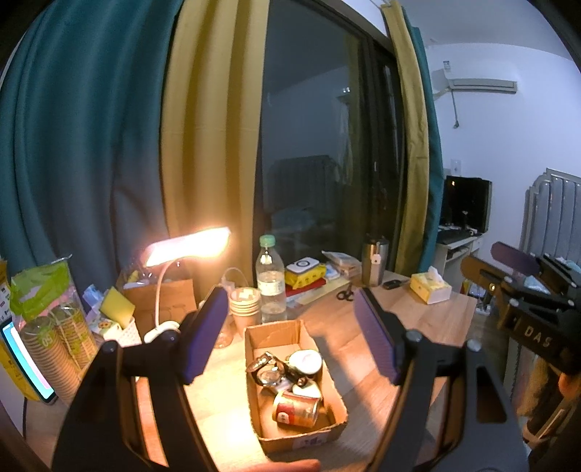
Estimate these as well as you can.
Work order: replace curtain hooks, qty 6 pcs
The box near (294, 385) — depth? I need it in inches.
The photo places the box near (294, 385) at a depth of 12.8 in.
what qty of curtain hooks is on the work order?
The work order lists 6 pcs.
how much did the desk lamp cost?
can't tell from a photo
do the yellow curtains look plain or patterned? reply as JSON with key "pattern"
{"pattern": "plain"}
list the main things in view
curtains, window, table, lamp, bottle, open box, robot gripper
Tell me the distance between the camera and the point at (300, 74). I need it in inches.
Seen from the camera, the point at (300, 74) lies at a depth of 30.6 in.
